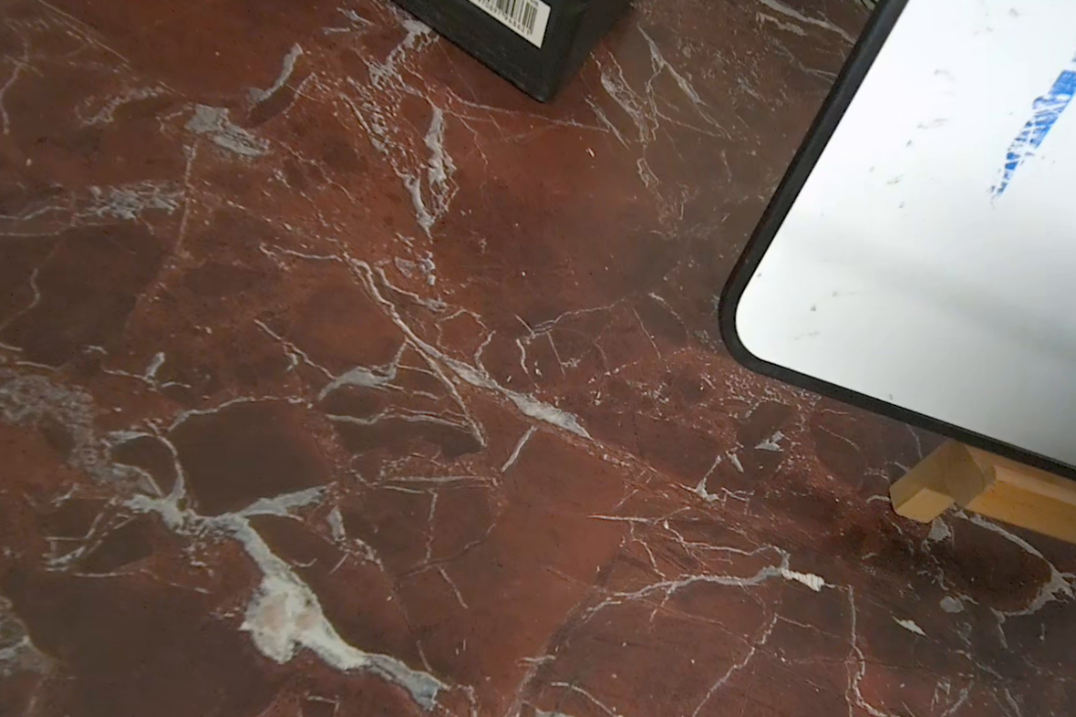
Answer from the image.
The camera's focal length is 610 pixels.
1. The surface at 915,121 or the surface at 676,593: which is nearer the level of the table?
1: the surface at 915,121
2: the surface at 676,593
2: the surface at 676,593
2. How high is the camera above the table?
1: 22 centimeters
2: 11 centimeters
1: 22 centimeters
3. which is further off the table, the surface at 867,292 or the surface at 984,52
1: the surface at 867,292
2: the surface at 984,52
2: the surface at 984,52
